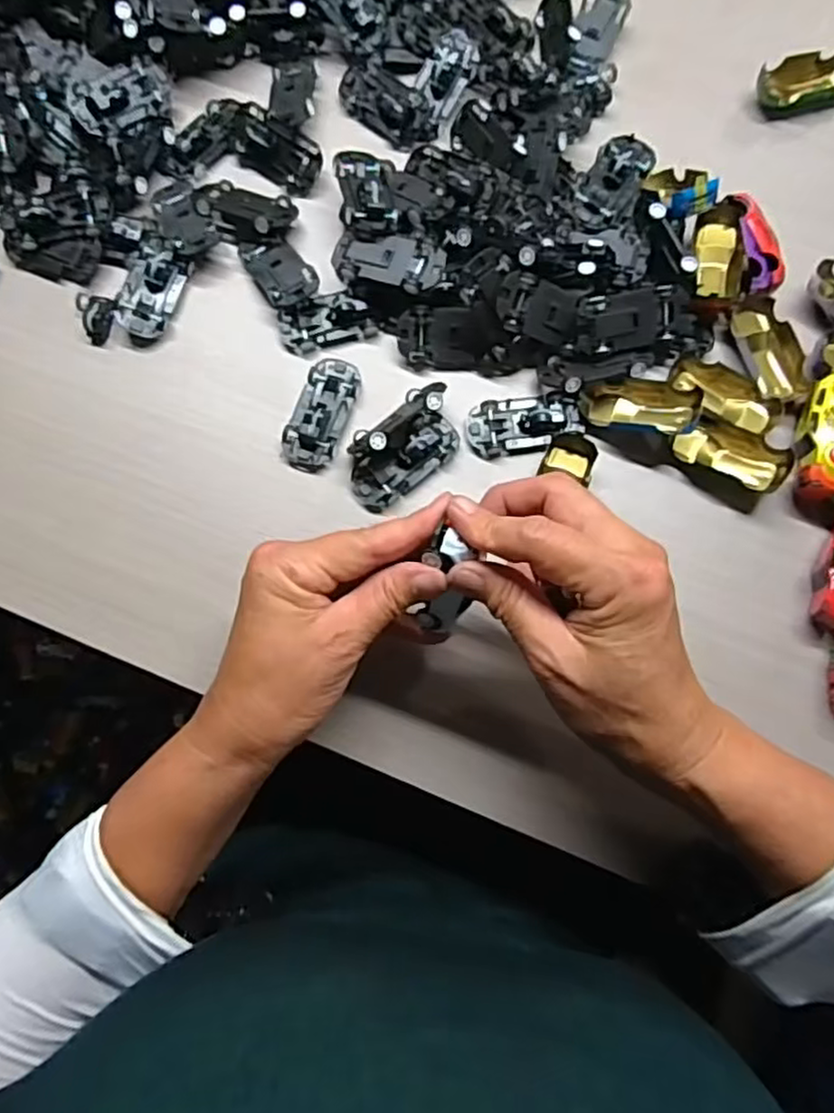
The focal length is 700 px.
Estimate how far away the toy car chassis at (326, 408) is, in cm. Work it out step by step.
Endpoints: (344, 361), (296, 469)
True span ≈ 6.8 cm
Apparent span = √((344 - 296)² + (469 - 361)²) = 118 px
Distance from the camera = focal length · true span / apparent span = 700 · 6.8 / 118 = 40.3 cm
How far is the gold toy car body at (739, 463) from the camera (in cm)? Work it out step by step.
Endpoints: (677, 434), (785, 478)
True span ≈ 6.6 cm
Apparent span = √((785 - 677)² + (478 - 434)²) = 117 px
Distance from the camera = focal length · true span / apparent span = 700 · 6.6 / 117 = 39.5 cm
